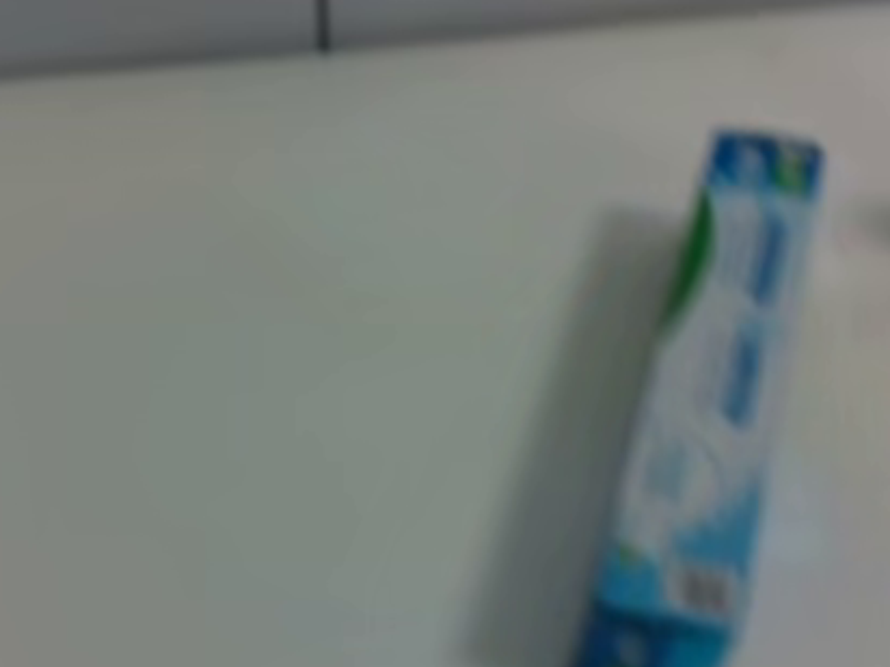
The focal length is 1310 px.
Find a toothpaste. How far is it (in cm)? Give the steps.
Position in the image: (698, 422)
Opposite edges: (637, 407), (772, 436)
Size in pixels = sqrt((772 - 637)^2 + (436 - 407)^2) = 138 px
Real size: about 4.1 cm
Depth = focal length * real size / size in pixels = 1310 * 4.1 / 138 = 38.9 cm
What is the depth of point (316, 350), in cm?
50.5
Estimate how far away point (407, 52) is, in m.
0.629
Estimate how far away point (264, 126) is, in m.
0.594
